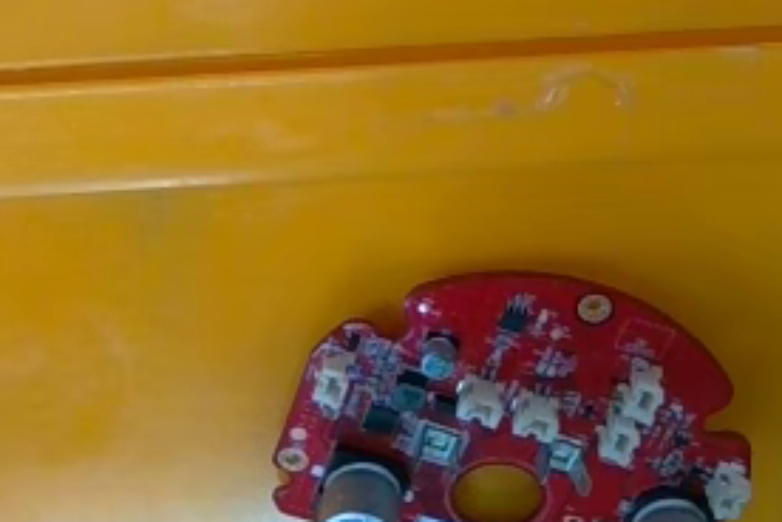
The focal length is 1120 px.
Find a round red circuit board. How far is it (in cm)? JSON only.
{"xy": [599, 404], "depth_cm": 21.8}
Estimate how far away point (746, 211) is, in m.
0.217
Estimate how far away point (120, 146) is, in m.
0.140
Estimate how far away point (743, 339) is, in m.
0.228
